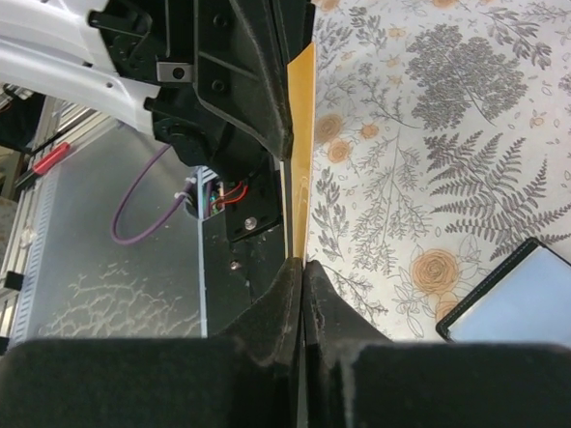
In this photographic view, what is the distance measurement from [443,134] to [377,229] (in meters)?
0.11

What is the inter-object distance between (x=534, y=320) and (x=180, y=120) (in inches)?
13.32

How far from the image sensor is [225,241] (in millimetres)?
487

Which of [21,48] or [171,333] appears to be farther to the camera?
[171,333]

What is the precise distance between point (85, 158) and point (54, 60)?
42.1 centimetres

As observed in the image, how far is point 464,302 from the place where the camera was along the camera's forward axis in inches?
12.46

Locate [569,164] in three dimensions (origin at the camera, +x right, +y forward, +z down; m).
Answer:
(0.227, 0.321, -0.040)

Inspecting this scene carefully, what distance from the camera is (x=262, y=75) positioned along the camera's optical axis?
0.17 m

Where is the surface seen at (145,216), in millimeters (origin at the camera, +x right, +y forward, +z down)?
(-195, 594, 4)

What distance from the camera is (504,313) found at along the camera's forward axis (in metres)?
0.29

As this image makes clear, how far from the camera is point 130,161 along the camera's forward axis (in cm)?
68.1

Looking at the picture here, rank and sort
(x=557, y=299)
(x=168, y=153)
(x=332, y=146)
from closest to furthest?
1. (x=557, y=299)
2. (x=332, y=146)
3. (x=168, y=153)

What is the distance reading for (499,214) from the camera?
33.4 centimetres

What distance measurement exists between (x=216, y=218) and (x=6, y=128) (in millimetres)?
1137

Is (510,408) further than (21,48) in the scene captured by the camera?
No

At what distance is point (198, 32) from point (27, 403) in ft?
0.63

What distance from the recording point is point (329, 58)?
0.53 m

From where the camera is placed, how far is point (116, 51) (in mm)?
324

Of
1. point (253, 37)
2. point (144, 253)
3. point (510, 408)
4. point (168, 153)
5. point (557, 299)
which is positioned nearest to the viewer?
point (510, 408)

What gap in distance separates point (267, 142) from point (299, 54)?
38 mm

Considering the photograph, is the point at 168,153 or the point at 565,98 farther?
the point at 168,153

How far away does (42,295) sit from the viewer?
65.1cm

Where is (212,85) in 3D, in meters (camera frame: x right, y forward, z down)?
(-0.036, 0.208, -0.064)
